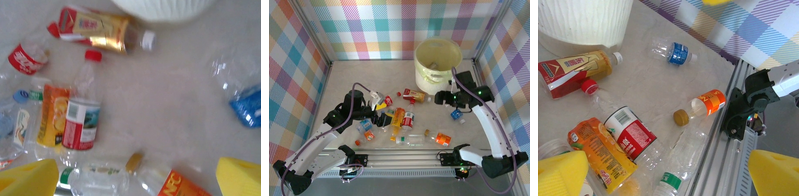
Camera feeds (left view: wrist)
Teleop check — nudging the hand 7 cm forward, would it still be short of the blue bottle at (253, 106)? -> Yes
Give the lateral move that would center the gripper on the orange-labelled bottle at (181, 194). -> 7.4 cm to the right
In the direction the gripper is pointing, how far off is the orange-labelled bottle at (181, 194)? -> Approximately 10.9 cm
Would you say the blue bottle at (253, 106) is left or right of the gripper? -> Right
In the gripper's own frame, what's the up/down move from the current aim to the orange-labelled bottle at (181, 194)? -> 17.6 cm down
